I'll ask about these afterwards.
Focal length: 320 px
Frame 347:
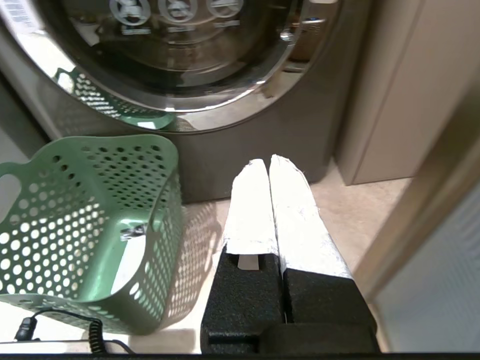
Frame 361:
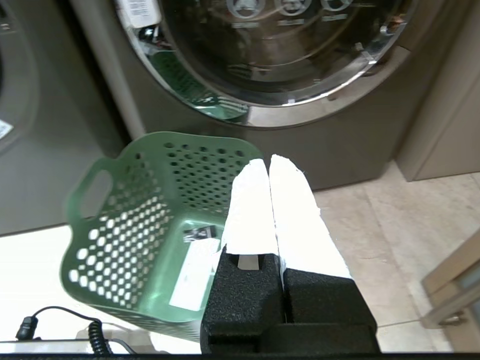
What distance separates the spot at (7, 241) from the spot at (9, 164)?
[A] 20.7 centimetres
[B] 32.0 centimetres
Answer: B
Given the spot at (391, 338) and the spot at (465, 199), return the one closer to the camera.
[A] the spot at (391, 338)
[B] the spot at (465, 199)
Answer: A
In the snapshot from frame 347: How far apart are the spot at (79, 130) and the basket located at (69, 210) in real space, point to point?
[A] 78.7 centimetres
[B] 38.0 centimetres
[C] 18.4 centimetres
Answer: C
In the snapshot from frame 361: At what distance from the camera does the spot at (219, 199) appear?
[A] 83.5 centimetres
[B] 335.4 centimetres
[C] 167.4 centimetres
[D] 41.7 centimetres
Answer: A
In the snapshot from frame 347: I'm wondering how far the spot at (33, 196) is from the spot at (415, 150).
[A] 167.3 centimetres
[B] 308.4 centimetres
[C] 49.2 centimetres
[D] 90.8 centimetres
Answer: D
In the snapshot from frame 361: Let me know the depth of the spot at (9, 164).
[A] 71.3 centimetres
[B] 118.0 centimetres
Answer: A
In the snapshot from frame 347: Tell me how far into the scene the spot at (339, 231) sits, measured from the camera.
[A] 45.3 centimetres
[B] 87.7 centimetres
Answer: B
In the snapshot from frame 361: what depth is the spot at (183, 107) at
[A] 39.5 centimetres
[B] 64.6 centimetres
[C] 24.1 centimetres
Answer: B
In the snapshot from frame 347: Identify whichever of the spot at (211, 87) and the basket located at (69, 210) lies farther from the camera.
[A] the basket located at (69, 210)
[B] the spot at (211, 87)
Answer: A
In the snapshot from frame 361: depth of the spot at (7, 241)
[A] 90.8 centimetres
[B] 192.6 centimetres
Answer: A
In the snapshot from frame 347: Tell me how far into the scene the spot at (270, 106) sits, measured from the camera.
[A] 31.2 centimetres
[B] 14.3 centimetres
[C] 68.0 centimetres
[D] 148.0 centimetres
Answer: C
